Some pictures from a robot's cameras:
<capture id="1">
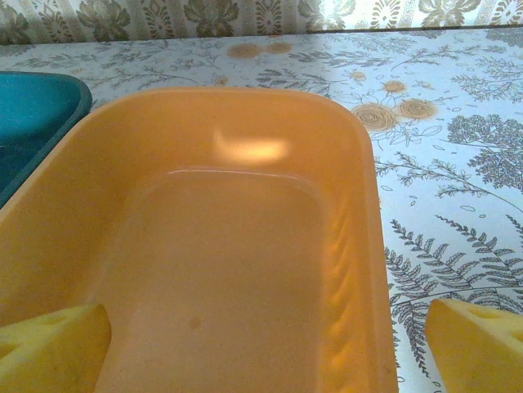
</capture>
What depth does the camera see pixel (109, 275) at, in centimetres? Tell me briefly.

It's 18.6 cm away.

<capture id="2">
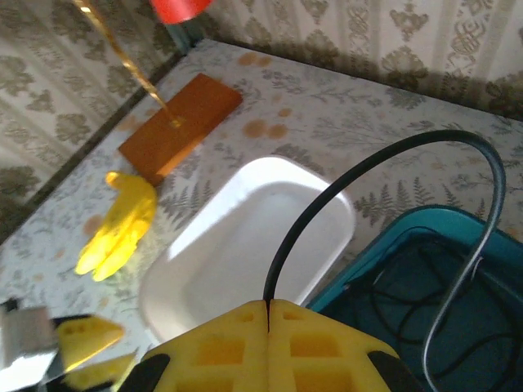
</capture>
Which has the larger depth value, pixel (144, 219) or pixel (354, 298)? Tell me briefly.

Pixel (144, 219) is farther.

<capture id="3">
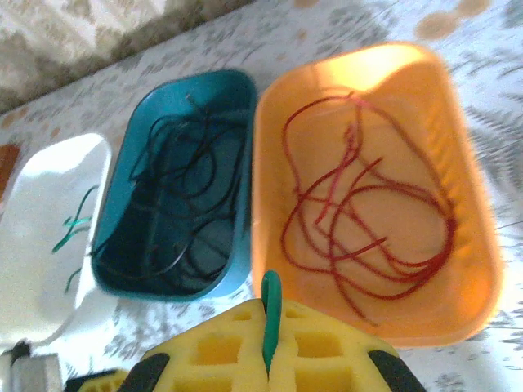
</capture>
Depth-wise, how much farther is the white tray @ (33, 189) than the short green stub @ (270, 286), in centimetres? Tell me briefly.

The white tray @ (33, 189) is 34.7 cm farther back.

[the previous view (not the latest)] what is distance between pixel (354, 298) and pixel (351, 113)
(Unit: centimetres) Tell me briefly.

Around 26.6 cm.

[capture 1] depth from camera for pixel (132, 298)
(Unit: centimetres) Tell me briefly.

It's about 17.6 cm away.

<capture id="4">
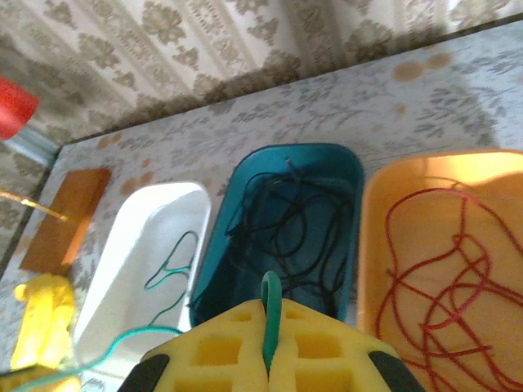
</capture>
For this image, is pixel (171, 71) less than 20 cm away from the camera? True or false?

False

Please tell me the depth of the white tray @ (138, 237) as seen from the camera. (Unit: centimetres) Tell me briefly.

It's about 48.5 cm away.

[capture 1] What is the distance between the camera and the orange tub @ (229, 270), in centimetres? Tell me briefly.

Maybe 18.4 cm.

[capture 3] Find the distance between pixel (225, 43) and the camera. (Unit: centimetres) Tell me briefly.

46.4 cm from the camera.

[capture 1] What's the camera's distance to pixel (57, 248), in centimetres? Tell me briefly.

Around 16.4 cm.

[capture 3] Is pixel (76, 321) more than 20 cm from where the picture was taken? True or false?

True

